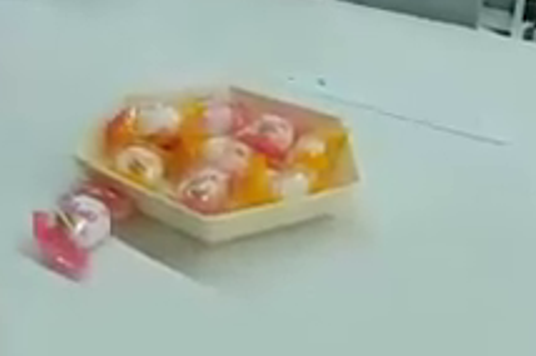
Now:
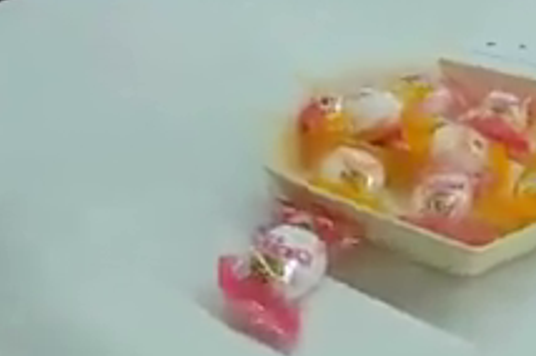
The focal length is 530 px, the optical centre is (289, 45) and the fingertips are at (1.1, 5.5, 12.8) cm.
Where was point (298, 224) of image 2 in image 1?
[92, 195]
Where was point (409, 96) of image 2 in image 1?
[189, 112]
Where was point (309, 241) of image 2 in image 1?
[96, 206]
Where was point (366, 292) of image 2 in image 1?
[140, 250]
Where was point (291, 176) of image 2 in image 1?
[94, 163]
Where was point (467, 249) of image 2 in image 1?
[200, 218]
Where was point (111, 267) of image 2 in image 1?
out of view
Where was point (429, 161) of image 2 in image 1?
[199, 161]
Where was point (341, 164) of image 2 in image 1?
[129, 157]
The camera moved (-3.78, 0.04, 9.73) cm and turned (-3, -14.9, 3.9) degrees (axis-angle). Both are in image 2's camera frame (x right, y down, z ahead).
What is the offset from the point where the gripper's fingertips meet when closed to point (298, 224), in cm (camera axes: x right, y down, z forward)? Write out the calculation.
Same point in image 1: (92, 195)
Lens distortion: too large to triangulate
Estimated depth ≈ 23.2 cm
Right of the camera ≈ 0.4 cm
Down from the camera ≈ 8.1 cm
From the fingertips = (right, down, depth) - fingertips = (0.4, 8.1, 23.2) - (1.1, 5.5, 12.8) = (-0.7, 2.6, 10.4) cm
Would closing now pinch that exact spot? no
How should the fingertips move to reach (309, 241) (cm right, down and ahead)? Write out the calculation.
Same point in image 1: (96, 206)
Lens distortion: too large to triangulate
Estimated depth ≈ 22.1 cm
Right of the camera ≈ 0.9 cm
Down from the camera ≈ 8.6 cm
From the fingertips = (right, down, depth) - fingertips = (0.9, 8.6, 22.1) - (1.1, 5.5, 12.8) = (-0.2, 3.1, 9.3) cm
Would closing now pinch that exact spot? no
